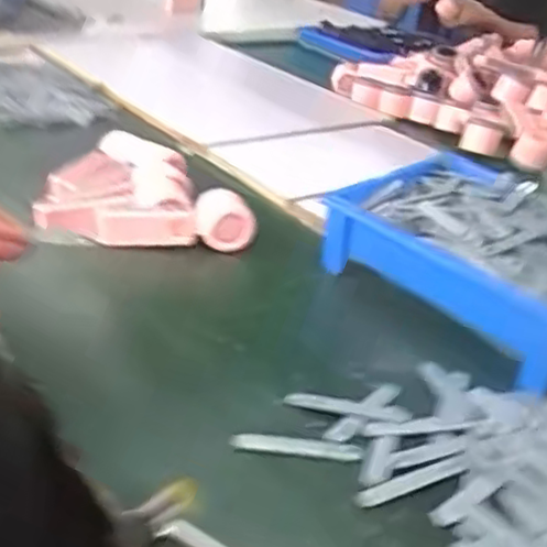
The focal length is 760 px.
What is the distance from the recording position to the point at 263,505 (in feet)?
1.709

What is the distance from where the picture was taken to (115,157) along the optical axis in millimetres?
966

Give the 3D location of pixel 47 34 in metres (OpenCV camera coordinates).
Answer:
(-0.492, -0.520, 1.656)

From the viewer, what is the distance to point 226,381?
2.119ft

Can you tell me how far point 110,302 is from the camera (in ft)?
2.461

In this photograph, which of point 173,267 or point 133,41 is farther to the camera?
point 133,41

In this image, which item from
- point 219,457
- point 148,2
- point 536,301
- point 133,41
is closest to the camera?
point 219,457

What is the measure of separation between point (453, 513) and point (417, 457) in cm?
5.8

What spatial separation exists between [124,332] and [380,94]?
87.2cm

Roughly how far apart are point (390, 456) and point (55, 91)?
35.74 inches

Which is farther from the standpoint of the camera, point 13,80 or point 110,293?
point 13,80

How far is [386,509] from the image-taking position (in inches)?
20.96

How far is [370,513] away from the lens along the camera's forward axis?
20.74 inches

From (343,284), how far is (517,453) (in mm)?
274

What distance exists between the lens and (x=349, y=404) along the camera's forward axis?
24.50 inches

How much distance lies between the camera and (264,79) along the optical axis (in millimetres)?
1596

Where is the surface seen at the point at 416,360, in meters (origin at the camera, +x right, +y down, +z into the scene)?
(0.130, 0.079, 0.690)

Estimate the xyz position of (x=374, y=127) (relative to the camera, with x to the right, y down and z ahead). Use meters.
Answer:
(0.170, -0.246, 1.286)

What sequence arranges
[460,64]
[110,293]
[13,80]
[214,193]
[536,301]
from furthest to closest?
[460,64] > [13,80] > [214,193] > [110,293] > [536,301]

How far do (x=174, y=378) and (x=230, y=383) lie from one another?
49 millimetres

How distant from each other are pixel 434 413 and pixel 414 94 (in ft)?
2.861

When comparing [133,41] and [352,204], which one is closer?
[352,204]

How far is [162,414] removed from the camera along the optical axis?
1.966 feet
